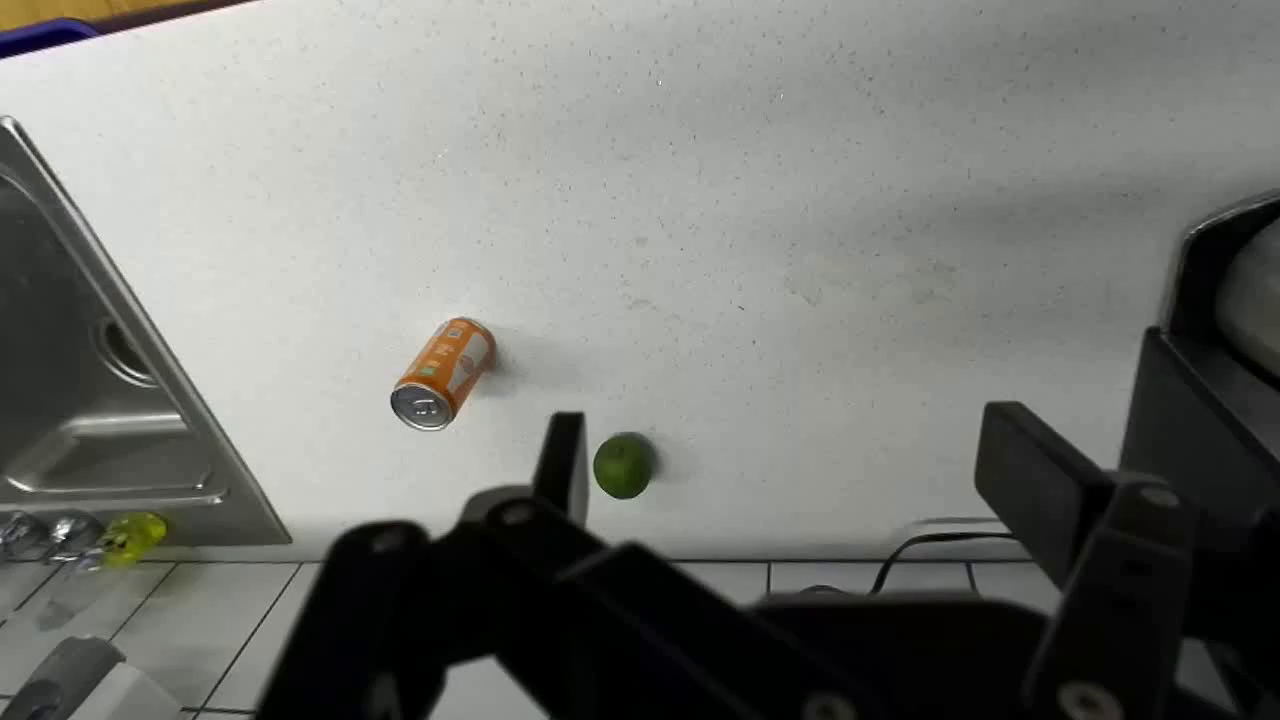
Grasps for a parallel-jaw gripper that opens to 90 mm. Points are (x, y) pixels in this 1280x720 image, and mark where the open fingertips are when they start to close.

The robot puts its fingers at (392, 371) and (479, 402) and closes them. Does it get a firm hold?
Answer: Yes

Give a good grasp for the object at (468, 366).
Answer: [[396, 362], [472, 409]]

